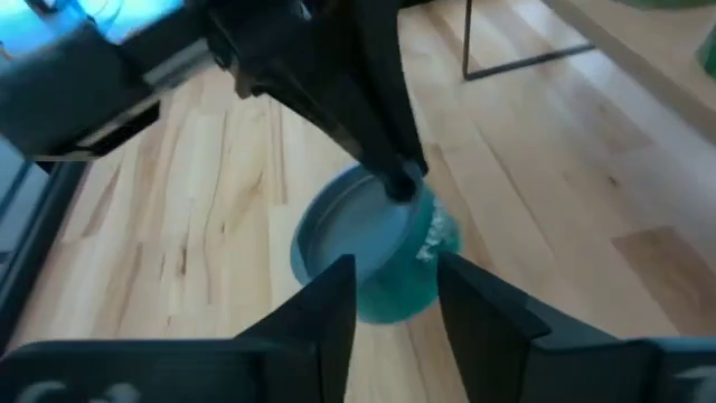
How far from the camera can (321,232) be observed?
18.8 cm

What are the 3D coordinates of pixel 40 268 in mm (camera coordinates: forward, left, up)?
(347, 310, -61)

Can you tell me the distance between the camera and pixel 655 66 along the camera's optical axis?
168 millimetres

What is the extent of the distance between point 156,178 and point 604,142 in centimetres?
46.3

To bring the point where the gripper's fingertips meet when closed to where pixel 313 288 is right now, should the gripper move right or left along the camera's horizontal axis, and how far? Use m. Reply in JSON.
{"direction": "left", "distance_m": 0.021}

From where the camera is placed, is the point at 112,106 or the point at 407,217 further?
the point at 407,217

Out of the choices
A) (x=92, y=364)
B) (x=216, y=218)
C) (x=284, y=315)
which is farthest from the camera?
(x=216, y=218)

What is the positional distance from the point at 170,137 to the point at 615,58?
45.2cm

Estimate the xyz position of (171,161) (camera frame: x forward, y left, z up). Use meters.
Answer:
(0.418, 0.220, 0.050)

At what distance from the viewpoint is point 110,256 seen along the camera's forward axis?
0.345m

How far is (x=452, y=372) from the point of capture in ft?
0.797

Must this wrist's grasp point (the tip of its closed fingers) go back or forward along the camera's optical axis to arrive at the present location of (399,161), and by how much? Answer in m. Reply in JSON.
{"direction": "forward", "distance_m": 0.046}

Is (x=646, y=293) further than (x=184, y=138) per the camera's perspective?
No

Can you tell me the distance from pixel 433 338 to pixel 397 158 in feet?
0.520

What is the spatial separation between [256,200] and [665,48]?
320mm

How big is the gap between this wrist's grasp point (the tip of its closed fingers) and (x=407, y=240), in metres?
0.032

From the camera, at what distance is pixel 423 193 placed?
15.3 cm

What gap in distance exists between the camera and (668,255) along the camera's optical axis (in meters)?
0.264

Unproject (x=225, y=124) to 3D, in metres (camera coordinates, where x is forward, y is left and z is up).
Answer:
(0.443, 0.167, 0.098)

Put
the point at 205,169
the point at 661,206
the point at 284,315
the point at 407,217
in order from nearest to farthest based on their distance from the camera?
the point at 284,315 → the point at 407,217 → the point at 661,206 → the point at 205,169

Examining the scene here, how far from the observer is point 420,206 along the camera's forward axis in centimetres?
14.8

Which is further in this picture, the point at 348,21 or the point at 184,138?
the point at 184,138

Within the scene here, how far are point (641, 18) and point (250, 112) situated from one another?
38.9cm

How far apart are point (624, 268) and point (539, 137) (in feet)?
0.469

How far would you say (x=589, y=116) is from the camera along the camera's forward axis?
35.5 centimetres

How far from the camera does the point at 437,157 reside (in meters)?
0.355

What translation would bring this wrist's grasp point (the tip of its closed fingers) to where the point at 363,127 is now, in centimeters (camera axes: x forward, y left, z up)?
(3.3, 1.0, 5.0)
